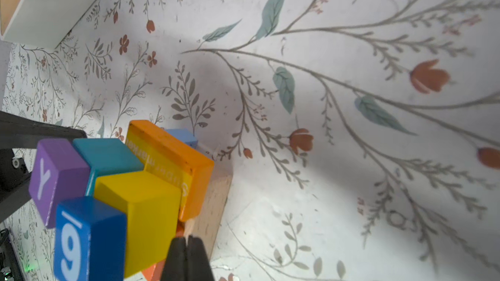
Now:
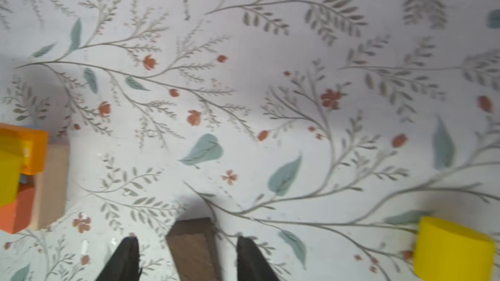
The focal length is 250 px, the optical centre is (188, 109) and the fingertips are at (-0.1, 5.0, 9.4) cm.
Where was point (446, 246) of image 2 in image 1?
out of view
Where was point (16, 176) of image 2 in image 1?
[173, 222]
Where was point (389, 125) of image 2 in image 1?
out of view
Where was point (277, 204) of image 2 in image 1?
out of view
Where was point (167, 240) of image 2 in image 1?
out of view
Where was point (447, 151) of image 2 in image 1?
out of view
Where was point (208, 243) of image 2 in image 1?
out of view
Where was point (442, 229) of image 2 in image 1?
out of view
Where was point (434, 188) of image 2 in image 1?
out of view
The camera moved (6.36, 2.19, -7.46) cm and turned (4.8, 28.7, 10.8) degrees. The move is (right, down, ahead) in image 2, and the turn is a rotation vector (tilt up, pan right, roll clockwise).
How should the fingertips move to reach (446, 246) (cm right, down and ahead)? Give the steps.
In image 1: out of view, so can't triangulate
Depth: about 13.6 cm
Right of the camera: about 14.1 cm
Down from the camera: about 7.0 cm
Offset = (right, down, depth) - fingertips = (14.1, 7.0, 13.6) - (-0.1, 5.0, 9.4) = (14.2, 2.0, 4.2) cm
Between the fingers? no
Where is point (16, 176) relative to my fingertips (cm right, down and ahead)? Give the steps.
In image 1: (173, 222)
Lens distortion: small
Without the rotation = (173, 222) rotated by (-4.8, -28.7, -10.8) degrees = (58, 283)
Disparity in y = 283 - 176 = 107 px
Pixels from centre = 283 - 109 = 174 px
Depth = (focal length * move down - pixels from centre * move ahead) / disparity = (250 * 2.19 - 174 * (-7.46)) / 107 = (547.5 - (-1298.04)) / 107 = 1845.54 / 107 = 17.2 cm
Right of the camera: about -11.8 cm
Down from the camera: about 4.3 cm
Offset = (right, down, depth) - fingertips = (-11.8, 4.3, 17.2) - (-0.1, 5.0, 9.4) = (-11.7, -0.7, 7.8) cm
Between the fingers? no
